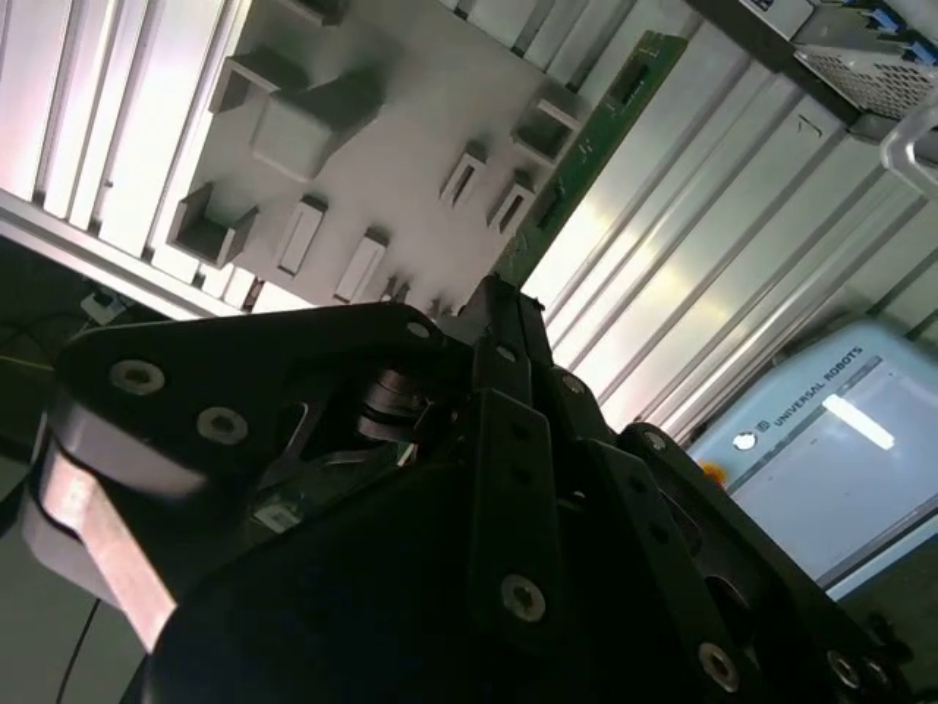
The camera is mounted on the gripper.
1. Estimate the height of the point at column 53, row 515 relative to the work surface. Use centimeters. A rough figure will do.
34 centimetres
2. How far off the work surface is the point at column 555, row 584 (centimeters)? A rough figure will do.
35 centimetres
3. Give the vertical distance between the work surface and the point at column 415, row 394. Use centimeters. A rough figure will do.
30 centimetres
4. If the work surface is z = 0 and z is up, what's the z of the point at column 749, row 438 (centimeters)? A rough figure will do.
3 centimetres
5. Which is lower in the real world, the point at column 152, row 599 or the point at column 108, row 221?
the point at column 108, row 221
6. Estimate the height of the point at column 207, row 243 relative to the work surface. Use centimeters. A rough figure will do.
3 centimetres
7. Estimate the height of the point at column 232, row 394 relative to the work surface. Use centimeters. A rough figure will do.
33 centimetres
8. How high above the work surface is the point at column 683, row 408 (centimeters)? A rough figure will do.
0 centimetres
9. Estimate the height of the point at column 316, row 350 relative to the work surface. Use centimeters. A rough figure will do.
31 centimetres
